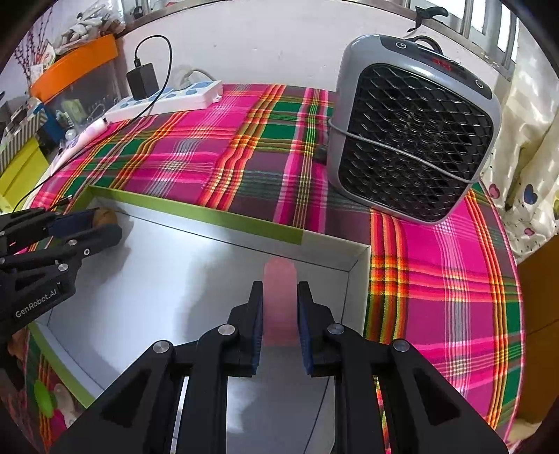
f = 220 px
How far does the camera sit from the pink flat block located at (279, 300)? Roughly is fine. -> Around 105 mm.
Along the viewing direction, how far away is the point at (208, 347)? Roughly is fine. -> Around 68 mm.
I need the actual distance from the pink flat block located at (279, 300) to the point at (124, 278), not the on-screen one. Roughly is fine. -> Around 121 mm.
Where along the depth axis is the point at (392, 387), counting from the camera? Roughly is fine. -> Around 53 mm.
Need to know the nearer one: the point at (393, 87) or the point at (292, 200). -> The point at (393, 87).
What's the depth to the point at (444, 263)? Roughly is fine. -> Around 139 mm.
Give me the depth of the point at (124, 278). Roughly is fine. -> Around 131 mm.
